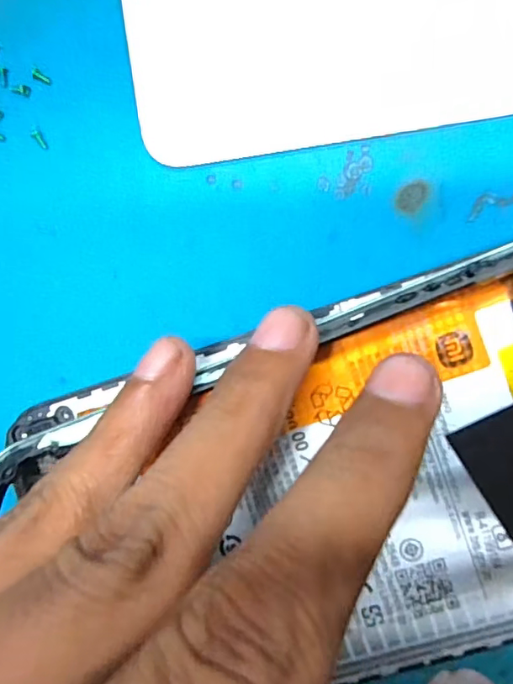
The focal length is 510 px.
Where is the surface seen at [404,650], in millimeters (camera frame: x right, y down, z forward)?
(30, 62, 104)

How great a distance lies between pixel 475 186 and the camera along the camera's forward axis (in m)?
0.103

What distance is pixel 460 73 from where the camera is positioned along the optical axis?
0.101 metres

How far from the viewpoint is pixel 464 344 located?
0.098 m

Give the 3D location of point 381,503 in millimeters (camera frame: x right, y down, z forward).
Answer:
(16, 20, 65)

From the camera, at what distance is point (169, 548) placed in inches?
2.54

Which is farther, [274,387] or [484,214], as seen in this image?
[484,214]

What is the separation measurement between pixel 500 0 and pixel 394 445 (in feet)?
0.301

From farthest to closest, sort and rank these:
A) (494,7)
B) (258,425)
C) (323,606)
1. (494,7)
2. (258,425)
3. (323,606)

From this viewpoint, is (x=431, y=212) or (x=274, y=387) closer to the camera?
(x=274, y=387)

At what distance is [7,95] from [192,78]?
1.64 inches

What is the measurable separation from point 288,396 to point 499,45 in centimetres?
8.3

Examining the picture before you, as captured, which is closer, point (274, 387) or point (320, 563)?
point (320, 563)

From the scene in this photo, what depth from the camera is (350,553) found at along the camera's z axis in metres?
0.060

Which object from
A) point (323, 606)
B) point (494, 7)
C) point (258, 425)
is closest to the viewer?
point (323, 606)

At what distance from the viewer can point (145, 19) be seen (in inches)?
4.18

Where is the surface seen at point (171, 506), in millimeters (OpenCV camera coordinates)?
(-11, 21, 66)

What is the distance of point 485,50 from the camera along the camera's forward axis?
10.0cm

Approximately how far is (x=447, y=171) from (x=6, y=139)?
0.317ft

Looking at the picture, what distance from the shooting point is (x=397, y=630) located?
0.103 m

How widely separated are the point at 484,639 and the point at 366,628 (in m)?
0.023

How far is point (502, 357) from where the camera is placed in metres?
0.097

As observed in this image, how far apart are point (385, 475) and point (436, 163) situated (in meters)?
0.069
